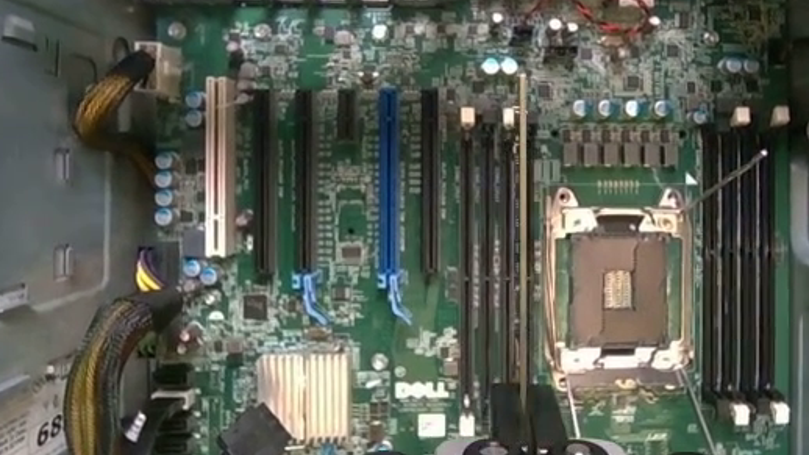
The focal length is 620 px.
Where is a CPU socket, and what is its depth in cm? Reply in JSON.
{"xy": [619, 265], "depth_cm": 31.6}
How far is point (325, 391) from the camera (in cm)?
30.1
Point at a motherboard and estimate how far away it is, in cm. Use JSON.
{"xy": [420, 210], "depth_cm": 31.1}
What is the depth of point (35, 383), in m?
0.229
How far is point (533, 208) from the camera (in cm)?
31.6
